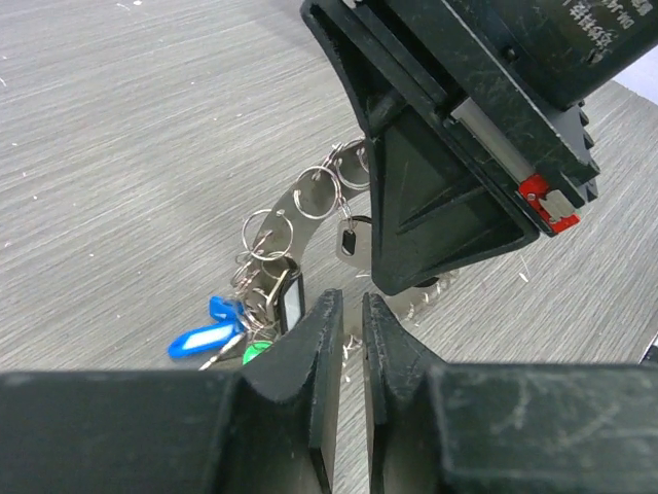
Q1. What's the distance to the surface at 344,470 from the camera position (centimeters)?
A1. 23.7 cm

Q2. Estimate the camera's range to the blue-headed keys at pixel 205,331. (in centimeters)
A2. 25.6 cm

Q3. Looking at this photo, would you say the surface at 26,169 is nearer to the camera than the surface at 110,97? Write 1 for yes and 0 for no.
A3. 1

Q4. Which is further off, the surface at 232,344 or the surface at 573,67?
A4. the surface at 232,344

